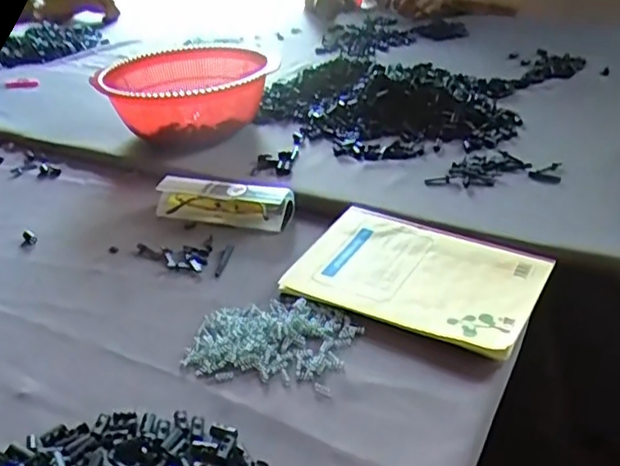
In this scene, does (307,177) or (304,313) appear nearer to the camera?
(304,313)

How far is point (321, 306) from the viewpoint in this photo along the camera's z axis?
1.758 feet

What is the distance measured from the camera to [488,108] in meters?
0.86

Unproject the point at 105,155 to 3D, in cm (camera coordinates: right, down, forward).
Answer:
(-28.9, -10.9, 87.5)

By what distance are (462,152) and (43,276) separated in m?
0.49

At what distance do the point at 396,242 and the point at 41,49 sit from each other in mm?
1064

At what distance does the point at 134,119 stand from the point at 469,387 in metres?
0.57

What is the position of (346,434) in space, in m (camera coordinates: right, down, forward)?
(0.025, 0.137, 0.422)

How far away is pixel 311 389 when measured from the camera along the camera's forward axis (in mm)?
460

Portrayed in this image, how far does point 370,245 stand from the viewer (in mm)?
599

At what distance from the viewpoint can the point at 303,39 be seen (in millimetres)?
1269

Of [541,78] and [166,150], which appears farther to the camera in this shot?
[541,78]

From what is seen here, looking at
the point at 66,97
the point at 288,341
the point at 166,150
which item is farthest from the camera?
the point at 66,97

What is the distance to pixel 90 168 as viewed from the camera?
2.809ft

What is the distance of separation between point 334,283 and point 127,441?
0.22 metres

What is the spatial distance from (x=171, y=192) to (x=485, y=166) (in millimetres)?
359

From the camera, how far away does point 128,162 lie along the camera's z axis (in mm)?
851

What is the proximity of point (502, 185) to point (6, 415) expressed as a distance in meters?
0.53

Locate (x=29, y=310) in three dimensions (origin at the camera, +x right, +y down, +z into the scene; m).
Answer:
(-0.261, 0.072, 0.575)

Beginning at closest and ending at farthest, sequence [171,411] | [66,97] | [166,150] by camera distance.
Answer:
[171,411]
[166,150]
[66,97]

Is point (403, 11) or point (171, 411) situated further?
point (403, 11)

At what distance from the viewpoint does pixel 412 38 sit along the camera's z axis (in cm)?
130.7

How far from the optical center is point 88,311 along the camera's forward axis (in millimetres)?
574
